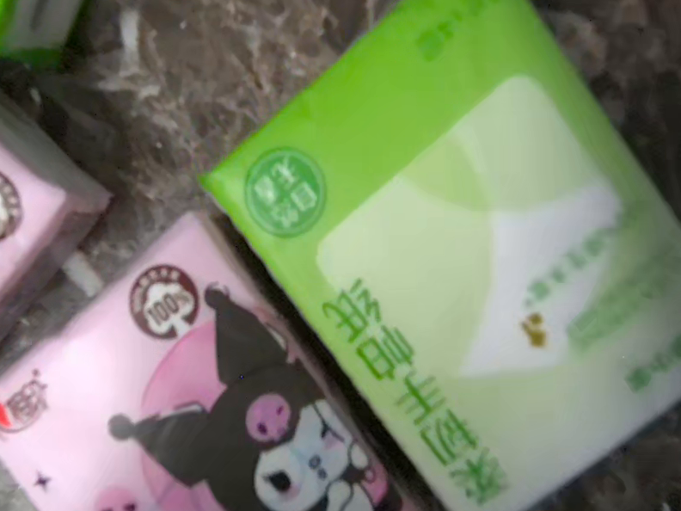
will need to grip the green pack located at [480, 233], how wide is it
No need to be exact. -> 5 centimetres
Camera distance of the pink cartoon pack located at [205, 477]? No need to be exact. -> 9 centimetres
